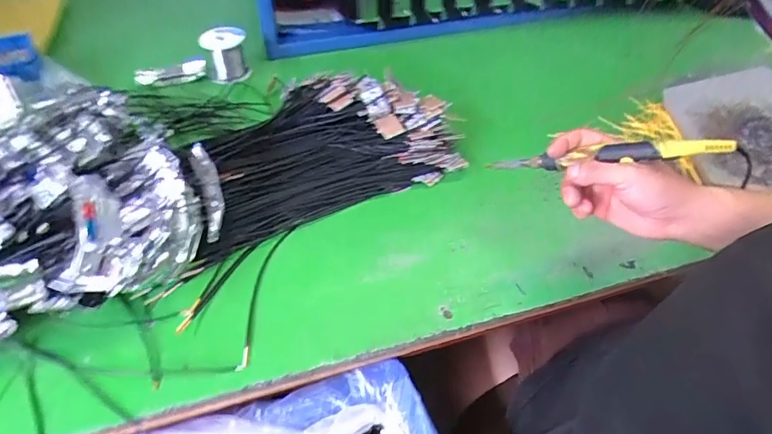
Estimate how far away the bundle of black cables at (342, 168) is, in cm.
56.9
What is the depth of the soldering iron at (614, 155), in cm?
42.3
